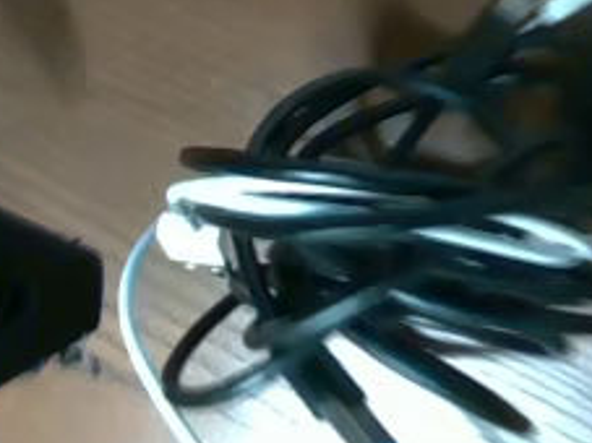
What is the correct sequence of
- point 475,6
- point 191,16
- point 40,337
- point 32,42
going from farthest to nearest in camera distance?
1. point 32,42
2. point 191,16
3. point 475,6
4. point 40,337

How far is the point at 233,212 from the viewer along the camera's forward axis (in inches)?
7.29

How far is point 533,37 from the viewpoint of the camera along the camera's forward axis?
21.3 cm

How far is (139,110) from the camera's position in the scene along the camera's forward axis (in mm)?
263

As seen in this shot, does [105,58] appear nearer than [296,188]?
No

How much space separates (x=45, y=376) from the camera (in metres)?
0.293

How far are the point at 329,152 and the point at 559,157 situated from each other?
2.48 inches

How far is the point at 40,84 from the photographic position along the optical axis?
276 mm

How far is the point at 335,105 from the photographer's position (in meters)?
0.233

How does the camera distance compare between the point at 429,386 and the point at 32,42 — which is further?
the point at 32,42

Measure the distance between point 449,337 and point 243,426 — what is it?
0.074m

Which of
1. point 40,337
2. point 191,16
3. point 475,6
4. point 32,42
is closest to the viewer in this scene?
point 40,337

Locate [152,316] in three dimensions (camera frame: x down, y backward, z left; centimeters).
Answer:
(3.0, -27.2, 4.4)

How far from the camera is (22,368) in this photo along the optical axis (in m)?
0.145

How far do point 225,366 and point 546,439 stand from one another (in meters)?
0.100

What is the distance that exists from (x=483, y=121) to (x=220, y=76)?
0.078 meters

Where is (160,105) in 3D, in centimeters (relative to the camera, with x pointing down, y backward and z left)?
(-3.4, -26.1, 3.9)

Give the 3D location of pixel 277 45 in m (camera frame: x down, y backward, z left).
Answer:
(-0.049, -0.243, 0.004)

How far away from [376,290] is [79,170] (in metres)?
0.128

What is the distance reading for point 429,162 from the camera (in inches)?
9.01

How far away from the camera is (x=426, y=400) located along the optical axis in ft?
0.787

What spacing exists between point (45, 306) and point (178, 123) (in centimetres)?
12.0

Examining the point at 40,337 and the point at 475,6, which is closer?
the point at 40,337
